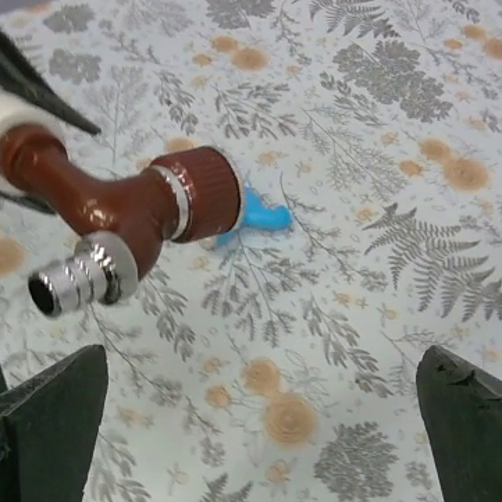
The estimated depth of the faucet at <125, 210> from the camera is 7 in.
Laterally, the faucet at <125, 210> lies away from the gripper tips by 2 in left.
